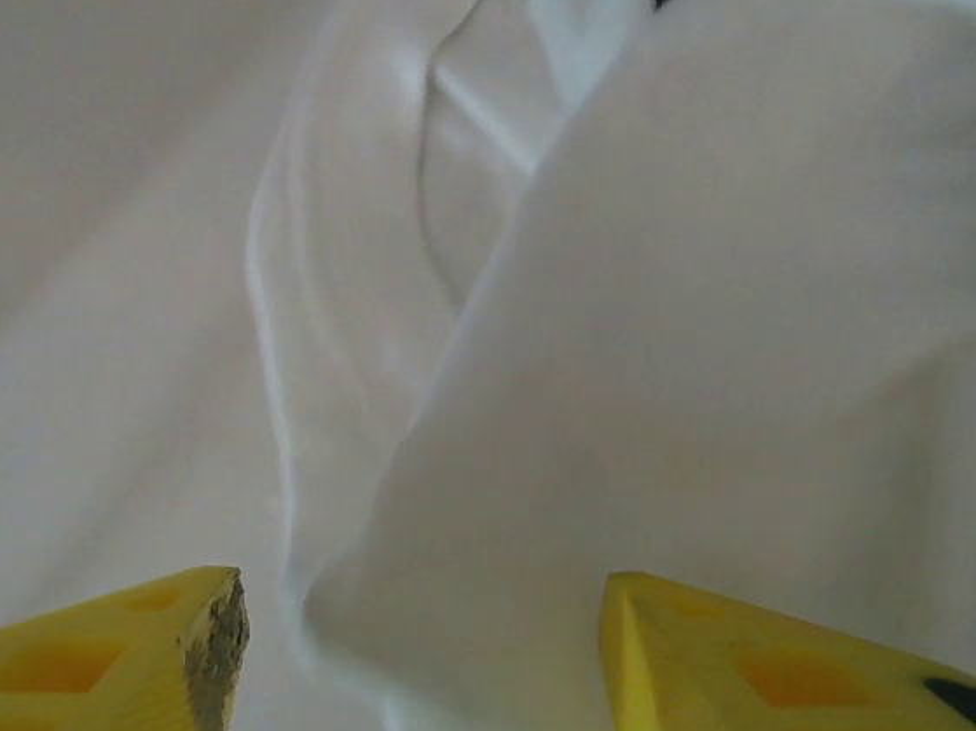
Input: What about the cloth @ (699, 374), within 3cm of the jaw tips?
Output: no
